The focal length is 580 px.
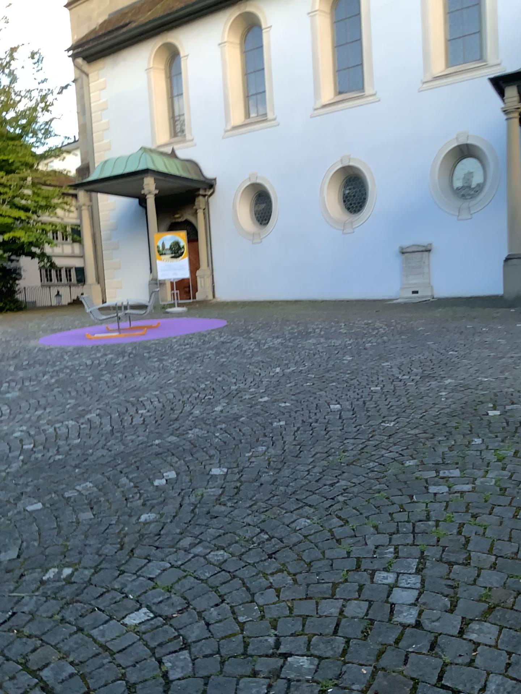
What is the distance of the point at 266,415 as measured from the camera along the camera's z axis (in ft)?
15.4

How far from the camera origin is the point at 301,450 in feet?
12.3

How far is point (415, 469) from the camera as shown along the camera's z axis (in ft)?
10.4

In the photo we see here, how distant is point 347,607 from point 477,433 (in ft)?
6.43

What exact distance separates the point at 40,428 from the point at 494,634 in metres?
3.96

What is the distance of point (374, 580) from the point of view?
2.13 m

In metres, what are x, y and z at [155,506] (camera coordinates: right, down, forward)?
(-0.55, 0.89, 3.06)

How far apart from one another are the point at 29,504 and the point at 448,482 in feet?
7.45

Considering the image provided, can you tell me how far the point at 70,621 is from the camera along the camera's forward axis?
2.11 m

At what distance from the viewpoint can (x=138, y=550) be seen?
259 cm

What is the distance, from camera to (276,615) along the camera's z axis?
2.00 meters

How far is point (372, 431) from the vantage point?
13.0 feet

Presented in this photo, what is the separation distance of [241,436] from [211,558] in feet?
5.73

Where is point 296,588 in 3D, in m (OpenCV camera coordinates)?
(0.14, 0.93, 2.14)

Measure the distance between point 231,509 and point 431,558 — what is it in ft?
3.52

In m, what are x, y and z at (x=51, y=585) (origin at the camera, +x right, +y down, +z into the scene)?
(-0.85, 1.01, 2.36)

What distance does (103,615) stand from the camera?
2121mm
